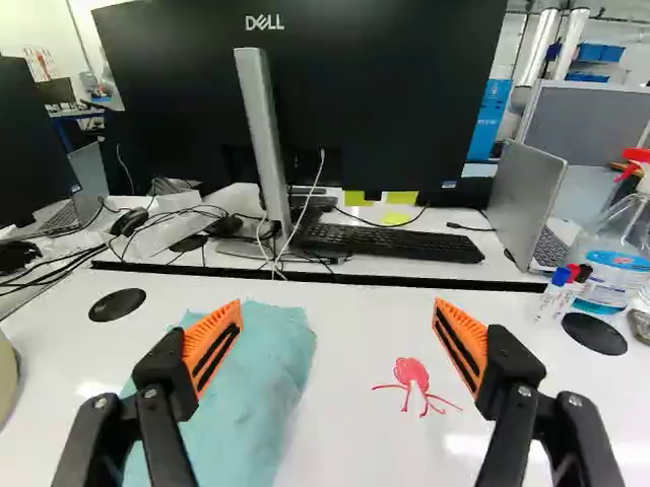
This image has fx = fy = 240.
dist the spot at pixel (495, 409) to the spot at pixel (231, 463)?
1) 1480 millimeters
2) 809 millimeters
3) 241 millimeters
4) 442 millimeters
3)
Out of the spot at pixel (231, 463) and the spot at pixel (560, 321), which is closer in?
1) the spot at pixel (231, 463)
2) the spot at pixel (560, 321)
1)
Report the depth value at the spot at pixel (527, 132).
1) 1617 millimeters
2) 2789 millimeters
1)
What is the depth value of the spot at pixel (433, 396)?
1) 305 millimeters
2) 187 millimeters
1)
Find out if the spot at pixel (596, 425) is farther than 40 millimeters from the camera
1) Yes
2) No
1)
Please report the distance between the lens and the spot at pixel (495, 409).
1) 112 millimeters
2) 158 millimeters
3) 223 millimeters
1)
